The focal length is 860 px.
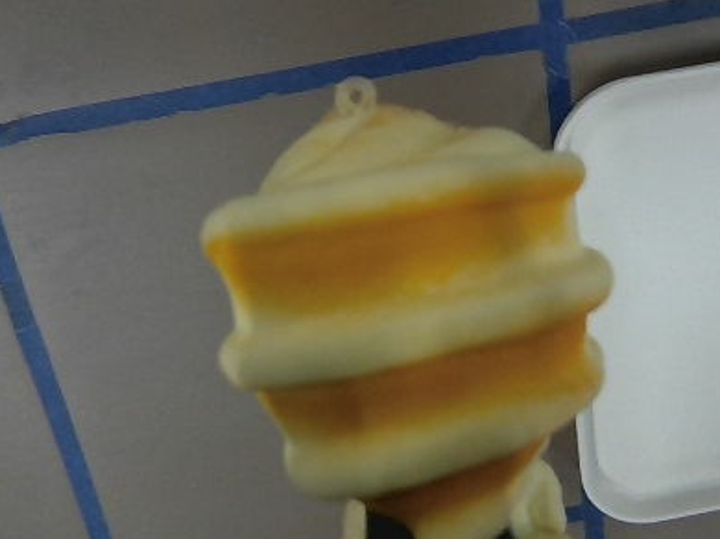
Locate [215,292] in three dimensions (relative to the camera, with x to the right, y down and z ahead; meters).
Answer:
(-0.062, 0.010, 0.370)

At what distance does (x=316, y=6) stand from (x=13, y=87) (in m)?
0.120

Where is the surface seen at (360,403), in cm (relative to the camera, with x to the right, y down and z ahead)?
(0.0, 1.8, 12.0)

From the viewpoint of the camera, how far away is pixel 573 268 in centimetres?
12.8

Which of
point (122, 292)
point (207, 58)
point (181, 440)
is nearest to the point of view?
point (207, 58)

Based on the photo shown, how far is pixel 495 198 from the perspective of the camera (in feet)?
0.393

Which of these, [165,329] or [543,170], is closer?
[543,170]

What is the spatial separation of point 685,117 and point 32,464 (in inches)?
12.79

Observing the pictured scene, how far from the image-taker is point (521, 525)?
13.8 centimetres

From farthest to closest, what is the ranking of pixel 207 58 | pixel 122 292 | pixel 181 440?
1. pixel 181 440
2. pixel 122 292
3. pixel 207 58

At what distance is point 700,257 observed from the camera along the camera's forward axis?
37.7 cm

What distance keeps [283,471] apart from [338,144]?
0.308 m

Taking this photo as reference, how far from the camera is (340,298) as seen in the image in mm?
119

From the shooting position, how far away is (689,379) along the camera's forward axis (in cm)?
40.4

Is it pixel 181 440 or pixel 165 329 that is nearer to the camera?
pixel 165 329

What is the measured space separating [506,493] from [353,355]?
0.035m

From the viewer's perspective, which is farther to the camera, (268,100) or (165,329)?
(165,329)

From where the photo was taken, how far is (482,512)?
0.130 metres

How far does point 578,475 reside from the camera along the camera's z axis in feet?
1.394

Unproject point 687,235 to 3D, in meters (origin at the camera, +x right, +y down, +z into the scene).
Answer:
(0.142, -0.015, 0.372)

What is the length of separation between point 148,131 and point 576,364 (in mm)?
248

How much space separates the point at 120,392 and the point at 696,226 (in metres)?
0.263

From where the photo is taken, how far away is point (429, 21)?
32.7cm
